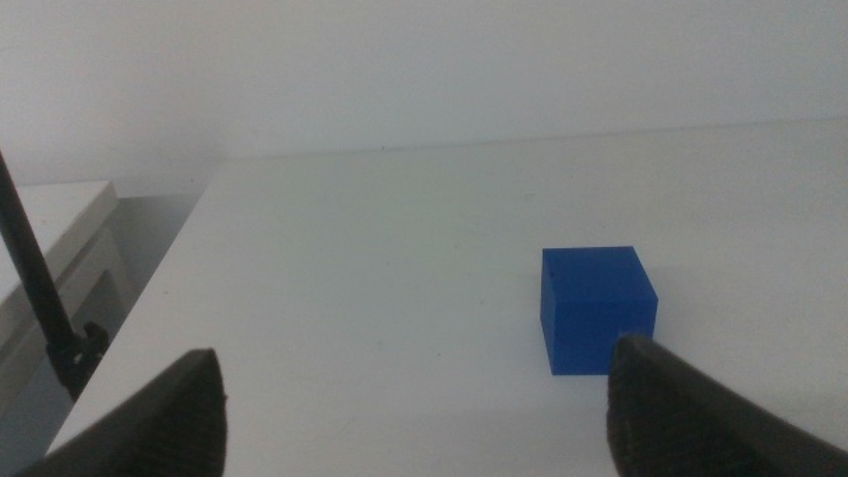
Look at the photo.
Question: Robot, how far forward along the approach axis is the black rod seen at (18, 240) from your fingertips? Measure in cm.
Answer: ~29.4 centimeters

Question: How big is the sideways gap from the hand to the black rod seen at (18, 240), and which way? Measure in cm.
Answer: 25.9 centimeters left

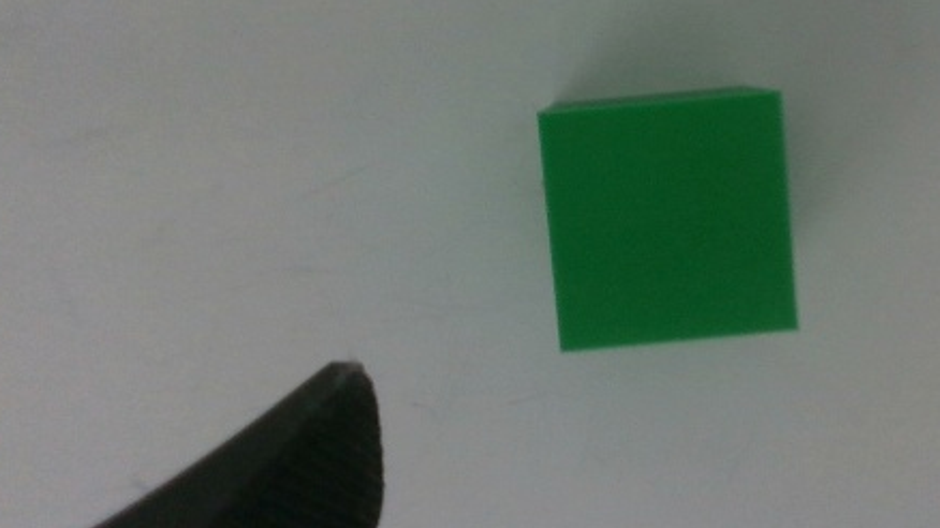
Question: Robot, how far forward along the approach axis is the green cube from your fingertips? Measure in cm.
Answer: ~8.1 centimeters

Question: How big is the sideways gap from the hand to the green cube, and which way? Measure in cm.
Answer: 0.4 centimeters right

